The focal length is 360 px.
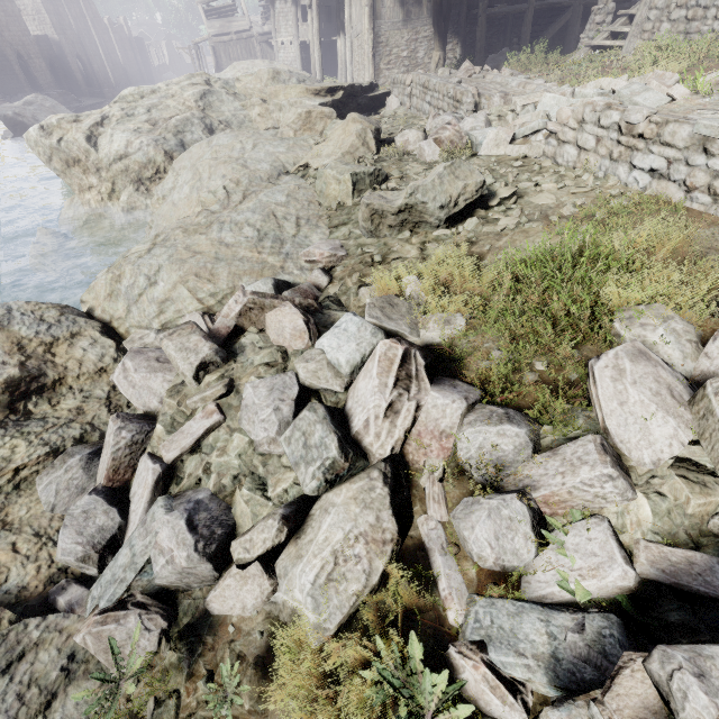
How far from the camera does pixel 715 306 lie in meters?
2.20

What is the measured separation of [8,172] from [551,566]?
3018cm

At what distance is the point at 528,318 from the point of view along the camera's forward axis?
249 cm

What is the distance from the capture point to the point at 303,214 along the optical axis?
4.85 metres

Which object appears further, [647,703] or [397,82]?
[397,82]

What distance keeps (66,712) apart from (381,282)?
325cm

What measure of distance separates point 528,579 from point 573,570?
186 mm

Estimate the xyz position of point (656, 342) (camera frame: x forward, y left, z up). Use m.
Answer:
(1.93, -1.59, 0.09)

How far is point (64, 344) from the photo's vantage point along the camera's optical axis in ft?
11.6

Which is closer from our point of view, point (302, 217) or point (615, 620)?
point (615, 620)

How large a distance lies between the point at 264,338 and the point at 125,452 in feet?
4.22

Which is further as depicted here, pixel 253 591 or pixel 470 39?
pixel 470 39

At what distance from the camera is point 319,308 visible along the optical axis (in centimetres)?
326

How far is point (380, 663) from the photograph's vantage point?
1.45 m

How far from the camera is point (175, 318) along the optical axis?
3.70 m

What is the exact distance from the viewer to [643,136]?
3.27m

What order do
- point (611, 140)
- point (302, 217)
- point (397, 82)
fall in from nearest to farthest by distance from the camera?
point (611, 140), point (302, 217), point (397, 82)

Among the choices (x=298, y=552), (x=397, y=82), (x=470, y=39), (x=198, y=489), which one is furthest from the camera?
(x=470, y=39)

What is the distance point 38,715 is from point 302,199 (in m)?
5.43

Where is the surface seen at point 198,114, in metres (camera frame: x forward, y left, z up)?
(10.22, 4.58, 6.98)

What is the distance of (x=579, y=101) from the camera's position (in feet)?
15.3

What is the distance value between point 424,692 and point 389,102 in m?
12.4

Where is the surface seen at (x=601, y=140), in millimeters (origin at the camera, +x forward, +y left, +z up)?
(3670, -2471, 2231)
